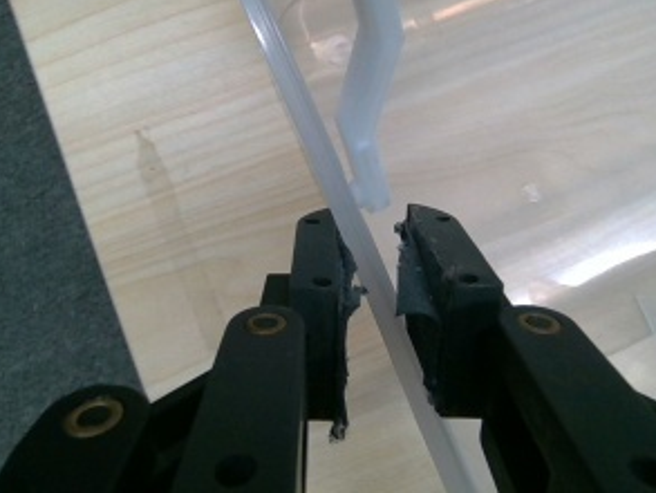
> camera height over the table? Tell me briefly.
The lens's height over the table is 18.4 centimetres.
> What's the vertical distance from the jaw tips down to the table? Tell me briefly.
To bring its tips level with the table, the hand must descend 7.1 centimetres.
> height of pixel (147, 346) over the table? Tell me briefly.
Measured up from the table, pixel (147, 346) is at 0.0 centimetres.
